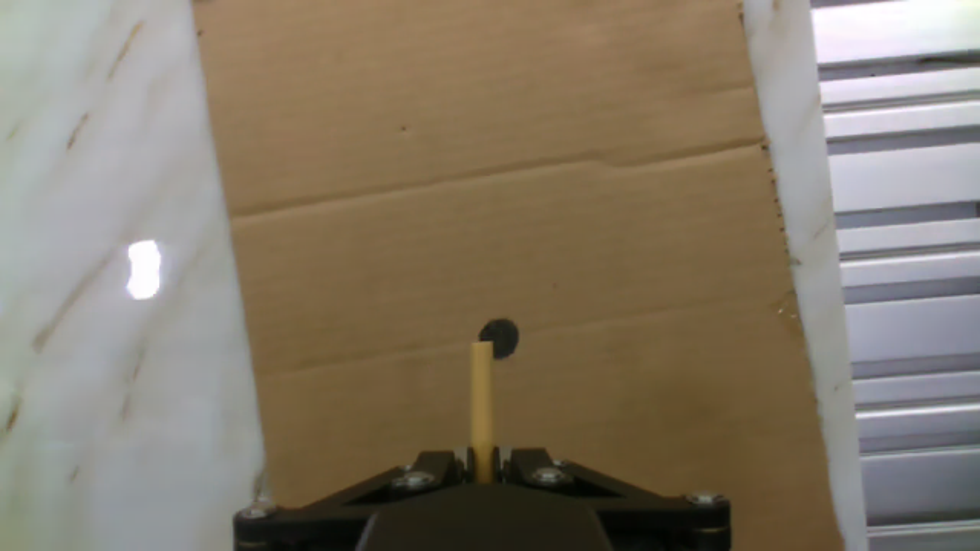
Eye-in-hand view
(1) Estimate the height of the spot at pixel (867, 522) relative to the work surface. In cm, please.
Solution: 0.0 cm
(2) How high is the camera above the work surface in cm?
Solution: 37.3 cm
